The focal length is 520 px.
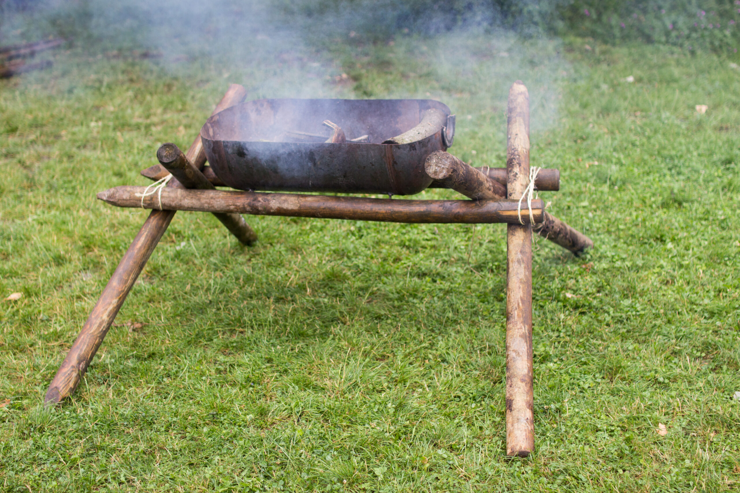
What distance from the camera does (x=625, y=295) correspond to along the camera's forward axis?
302cm

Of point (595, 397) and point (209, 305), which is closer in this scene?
point (595, 397)

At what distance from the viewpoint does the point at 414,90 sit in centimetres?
598

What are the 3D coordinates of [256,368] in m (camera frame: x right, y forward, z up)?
(-0.59, 2.72, -0.63)

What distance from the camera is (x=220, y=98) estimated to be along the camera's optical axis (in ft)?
19.8

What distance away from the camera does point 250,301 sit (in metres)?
3.17

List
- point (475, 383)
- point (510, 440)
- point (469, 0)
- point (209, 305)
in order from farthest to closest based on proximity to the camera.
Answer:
point (469, 0), point (209, 305), point (475, 383), point (510, 440)

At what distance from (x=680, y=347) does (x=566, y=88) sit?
3928 millimetres

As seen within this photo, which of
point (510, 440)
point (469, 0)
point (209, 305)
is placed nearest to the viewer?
point (510, 440)

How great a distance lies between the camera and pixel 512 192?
8.11ft

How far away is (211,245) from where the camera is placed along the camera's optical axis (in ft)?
12.2

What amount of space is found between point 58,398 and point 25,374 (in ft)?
1.28

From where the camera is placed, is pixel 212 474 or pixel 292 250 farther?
pixel 292 250

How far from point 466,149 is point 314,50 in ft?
11.4

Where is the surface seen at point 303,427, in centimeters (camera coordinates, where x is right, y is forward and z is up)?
(-30, 237, -82)

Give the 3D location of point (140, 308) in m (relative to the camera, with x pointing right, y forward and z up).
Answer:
(-1.37, 3.13, -0.37)

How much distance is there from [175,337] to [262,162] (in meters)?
1.20

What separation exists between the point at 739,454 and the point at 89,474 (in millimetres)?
2645

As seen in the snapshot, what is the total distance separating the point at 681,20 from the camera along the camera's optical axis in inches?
270

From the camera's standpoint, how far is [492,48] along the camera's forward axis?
6992mm

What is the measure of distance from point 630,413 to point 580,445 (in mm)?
315

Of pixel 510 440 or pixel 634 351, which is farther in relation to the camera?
pixel 634 351

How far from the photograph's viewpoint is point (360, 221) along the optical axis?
12.7ft
